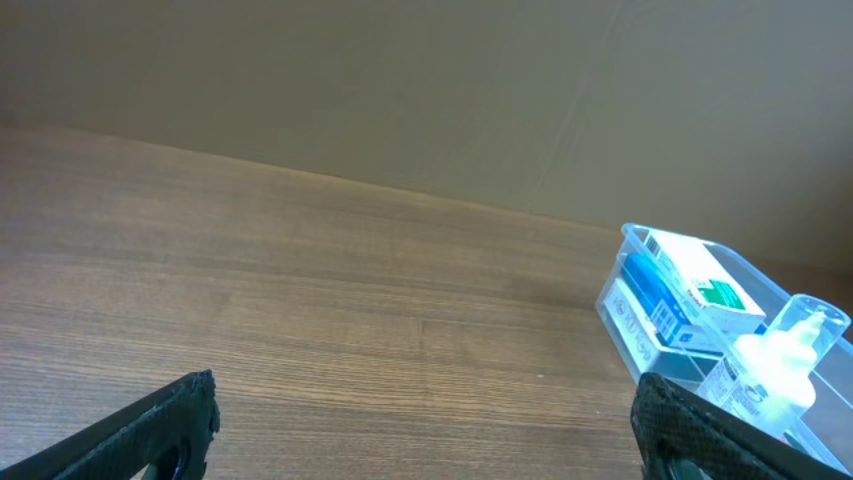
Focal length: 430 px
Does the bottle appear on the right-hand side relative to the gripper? yes
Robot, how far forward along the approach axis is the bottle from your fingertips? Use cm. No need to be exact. 14
